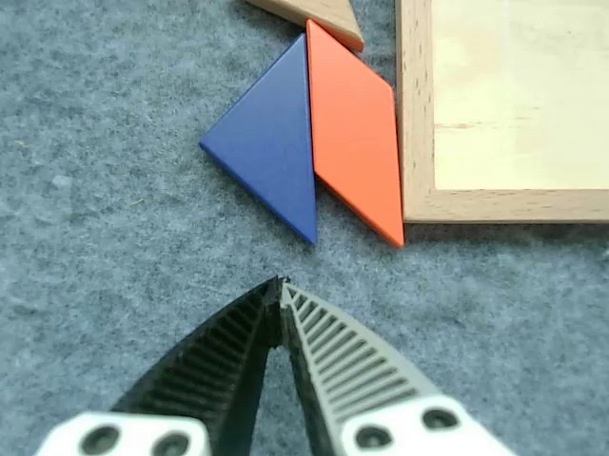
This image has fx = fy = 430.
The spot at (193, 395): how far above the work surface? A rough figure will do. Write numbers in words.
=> two inches
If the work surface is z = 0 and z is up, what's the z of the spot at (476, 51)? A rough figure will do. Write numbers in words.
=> zero inches
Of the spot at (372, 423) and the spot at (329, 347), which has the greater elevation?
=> the spot at (372, 423)
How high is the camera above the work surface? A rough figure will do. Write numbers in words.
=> five inches
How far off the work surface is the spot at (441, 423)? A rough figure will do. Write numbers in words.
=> two inches
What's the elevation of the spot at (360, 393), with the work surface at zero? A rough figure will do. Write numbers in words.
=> two inches
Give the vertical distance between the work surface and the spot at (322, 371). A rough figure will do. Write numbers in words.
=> two inches
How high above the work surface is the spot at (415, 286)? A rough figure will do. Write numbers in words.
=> zero inches
